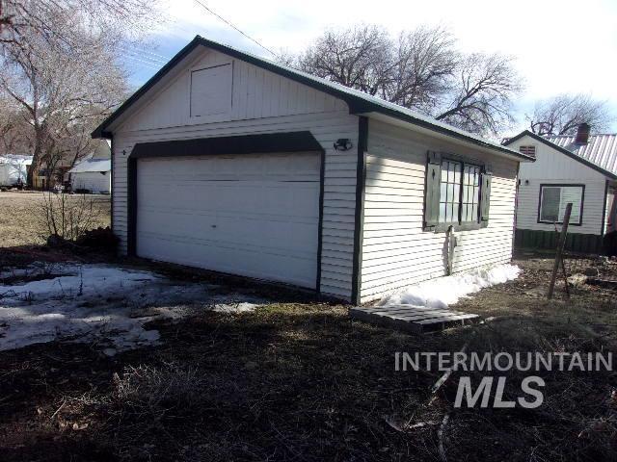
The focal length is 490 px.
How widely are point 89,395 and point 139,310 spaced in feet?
8.40

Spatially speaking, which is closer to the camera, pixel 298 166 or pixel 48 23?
pixel 298 166

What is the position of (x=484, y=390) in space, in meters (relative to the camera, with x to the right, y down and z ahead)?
(1.38, 1.25, 3.84)

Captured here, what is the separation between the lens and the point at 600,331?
18.0 feet

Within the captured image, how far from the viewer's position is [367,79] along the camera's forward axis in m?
34.6

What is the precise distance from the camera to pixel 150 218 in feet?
33.6

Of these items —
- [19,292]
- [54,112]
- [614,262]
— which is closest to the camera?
[19,292]

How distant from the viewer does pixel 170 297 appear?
272 inches

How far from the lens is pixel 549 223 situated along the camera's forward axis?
57.7 feet

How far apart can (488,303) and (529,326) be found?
7.00 feet

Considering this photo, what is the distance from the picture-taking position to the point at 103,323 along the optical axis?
17.9 ft

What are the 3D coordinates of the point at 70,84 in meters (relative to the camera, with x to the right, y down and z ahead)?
(-11.69, -7.23, 24.12)

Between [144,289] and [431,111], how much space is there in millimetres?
30847

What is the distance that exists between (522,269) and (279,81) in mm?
8105

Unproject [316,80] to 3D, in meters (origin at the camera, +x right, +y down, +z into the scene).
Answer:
(0.12, -2.19, 7.12)

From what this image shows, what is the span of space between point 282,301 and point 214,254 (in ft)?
8.47

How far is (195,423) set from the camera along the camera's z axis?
324cm

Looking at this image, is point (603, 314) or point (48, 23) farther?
point (48, 23)

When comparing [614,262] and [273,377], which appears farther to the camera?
[614,262]

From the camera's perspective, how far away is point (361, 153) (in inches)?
263

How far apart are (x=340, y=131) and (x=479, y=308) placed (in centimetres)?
333

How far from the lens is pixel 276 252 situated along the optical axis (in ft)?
26.3

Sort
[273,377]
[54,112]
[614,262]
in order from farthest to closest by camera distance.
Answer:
[54,112]
[614,262]
[273,377]
